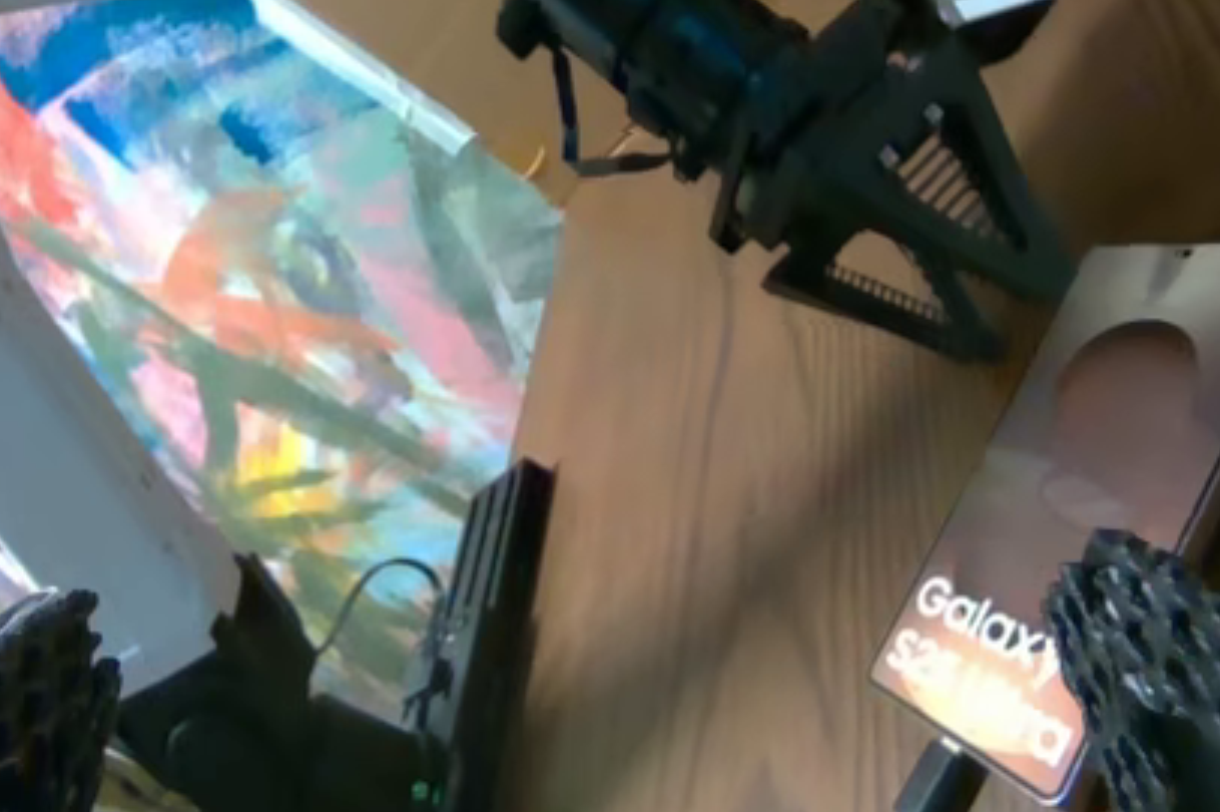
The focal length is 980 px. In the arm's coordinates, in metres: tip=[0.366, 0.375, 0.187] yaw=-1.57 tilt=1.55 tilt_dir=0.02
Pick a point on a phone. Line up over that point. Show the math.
Phone: at (1143, 404)
Where the gripper would land: below the picture
Error right in the picture ~ 0.052 m
Error up in the picture ~ 0.162 m
Picture right, in the arm's axes = (cos(yaw), sin(yaw)) = (cos(-1.57), sin(-1.57)) = (0.001, -1.000)
Picture up, in the arm's axes = (-sin(yaw), cos(yaw)) = (1.000, 0.001)
Move = error right * picture right + error up * picture up = 0.052 * (0.001, -1.000) + 0.162 * (1.000, 0.001) = (0.162, -0.052) m
Target = tip + move = (0.366, 0.375) + (0.162, -0.052) = (0.528, 0.323) m
Length of the move = sqrt(0.162**2 + (-0.052)**2) = 0.170 m
Lined up before the move (within 0.02 m)? 0.170 >= 0.02, so no
